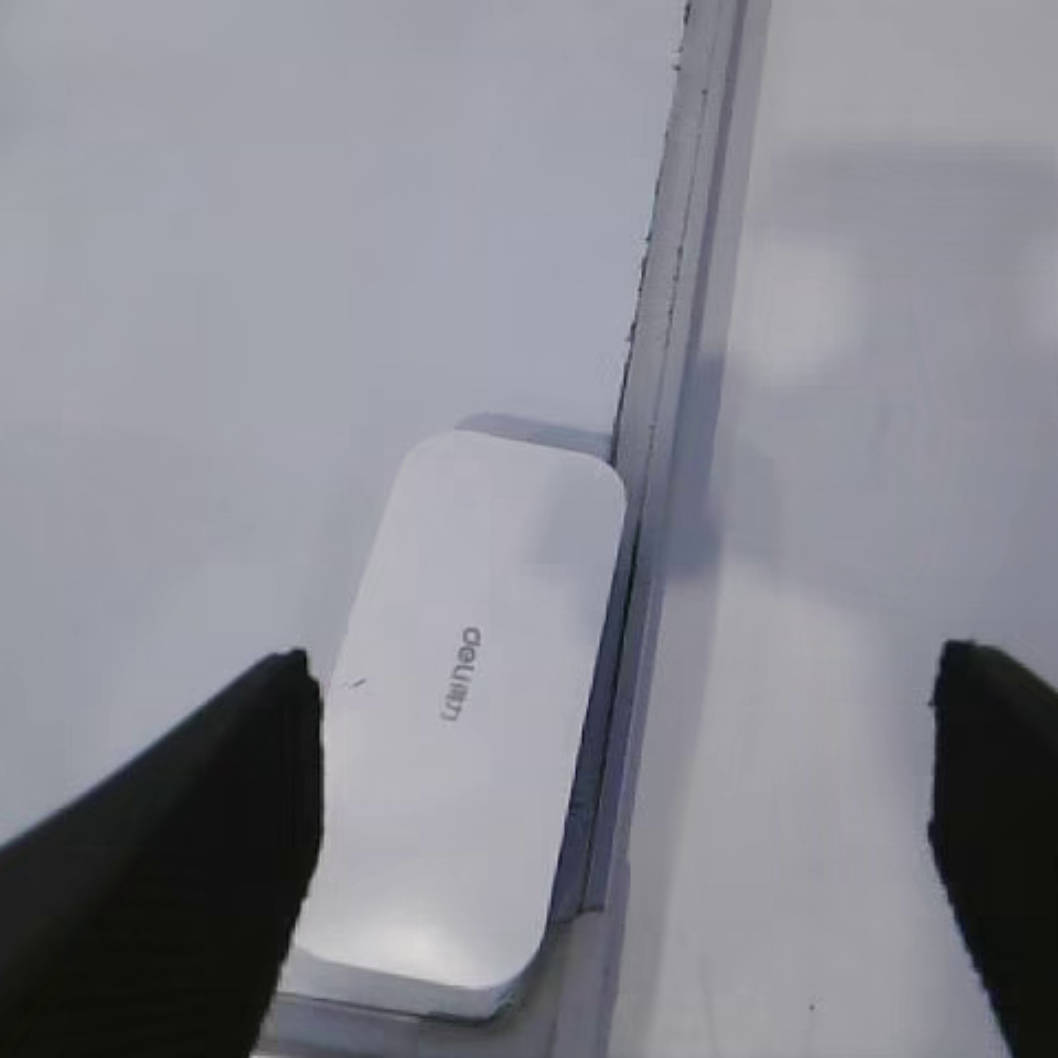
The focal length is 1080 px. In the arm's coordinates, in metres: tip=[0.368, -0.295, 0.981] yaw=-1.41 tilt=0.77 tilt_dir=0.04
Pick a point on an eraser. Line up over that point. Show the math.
Eraser: at (470, 708)
Spot straight below the gripper: (546, 793)
Gap right in the picture: about -0.018 m
Gap up in the picture: about 0.019 m
Picture right, in the arm's axes = (cos(yaw), sin(yaw)) = (cos(-1.41), sin(-1.41)) = (0.160, -0.987)
Picture up, in the arm's axes = (-sin(yaw), cos(yaw)) = (0.987, 0.160)
Move = gap right * picture right + gap up * picture up = -0.018 * (0.160, -0.987) + 0.019 * (0.987, 0.160) = (0.016, 0.021) m
Target = tip + move = (0.368, -0.295) + (0.016, 0.021) = (0.384, -0.274) m
Distance to move = sqrt(0.016^2 + 0.021^2) = 0.026 m
Lined up to begin with (within 0.02 m)? 0.026 >= 0.02, so no
